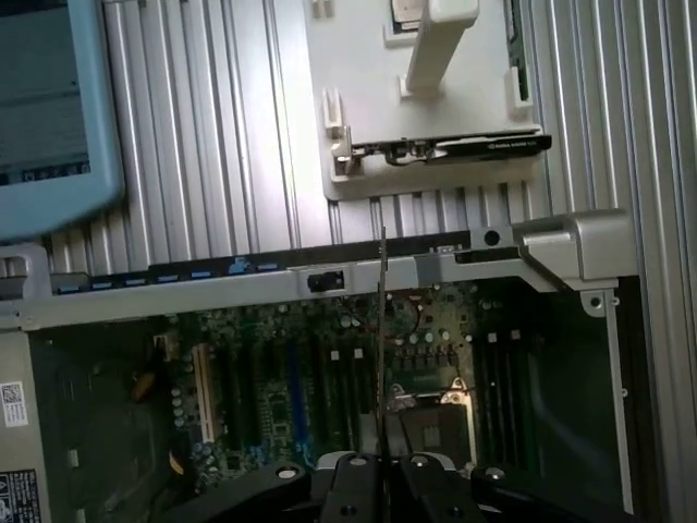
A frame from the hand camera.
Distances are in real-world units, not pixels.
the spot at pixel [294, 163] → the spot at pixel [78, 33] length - 215mm
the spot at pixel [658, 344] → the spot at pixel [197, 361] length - 422mm
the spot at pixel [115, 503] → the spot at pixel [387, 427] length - 276mm
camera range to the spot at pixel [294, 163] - 401mm
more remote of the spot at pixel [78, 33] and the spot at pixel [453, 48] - the spot at pixel [78, 33]
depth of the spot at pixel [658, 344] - 394mm
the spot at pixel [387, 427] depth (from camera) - 137mm
